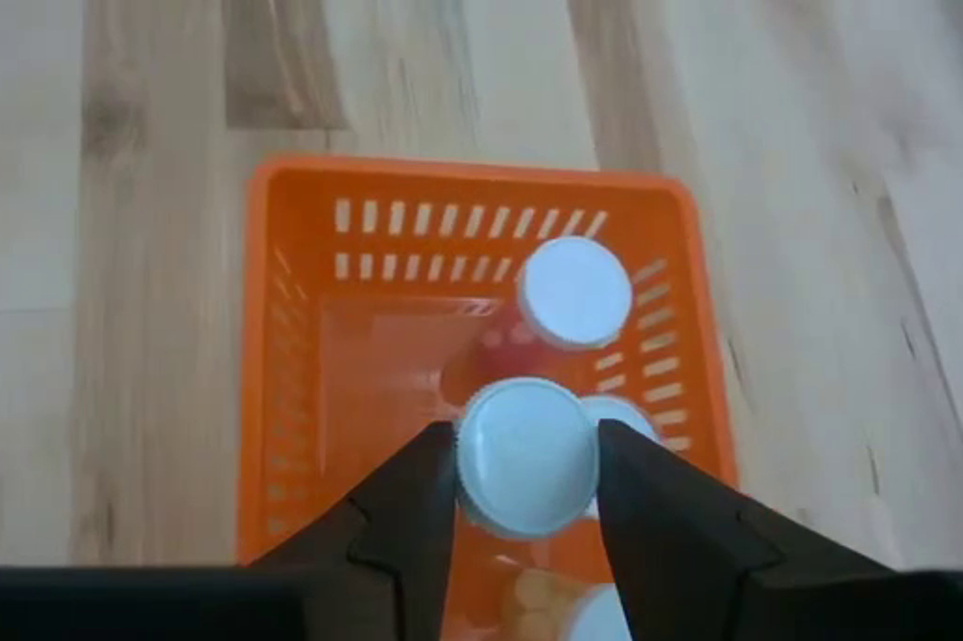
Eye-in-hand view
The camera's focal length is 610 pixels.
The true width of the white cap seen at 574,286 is 2.7 cm.
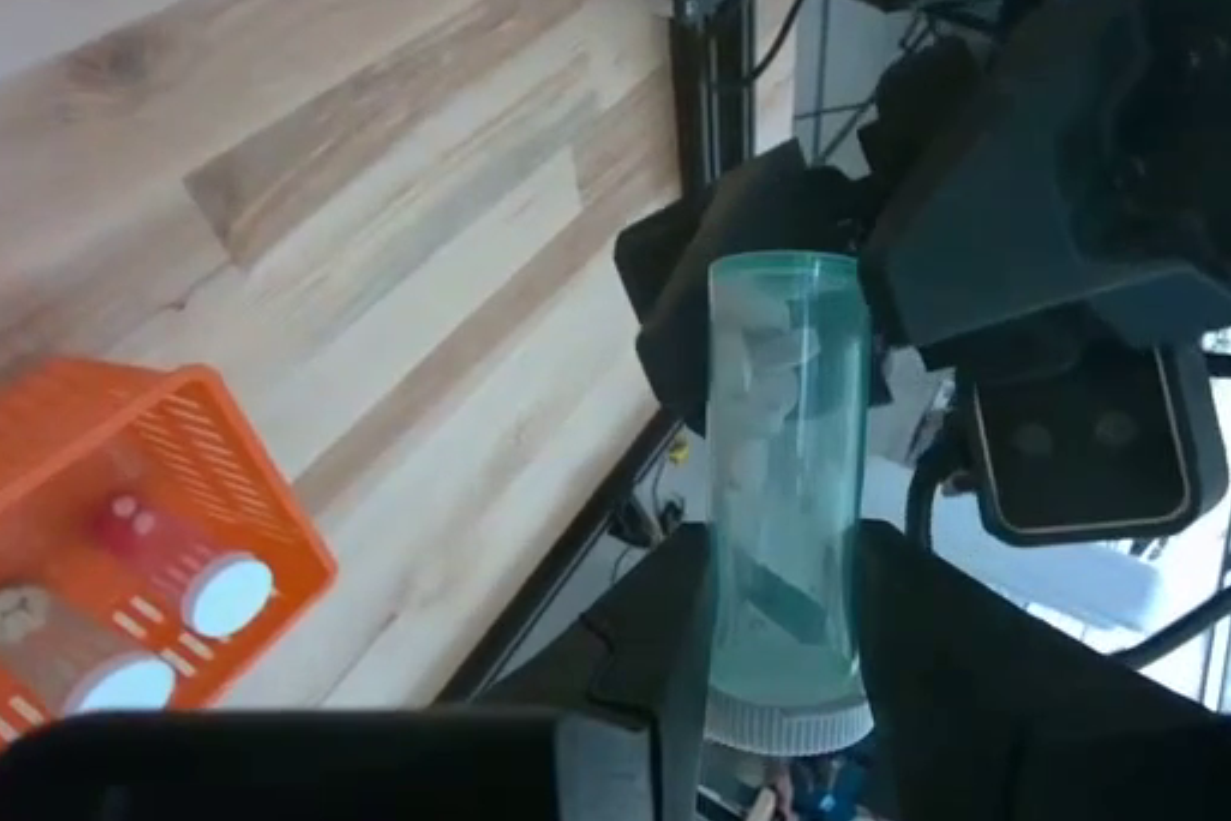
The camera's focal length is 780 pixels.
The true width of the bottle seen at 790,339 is 1.8 cm.
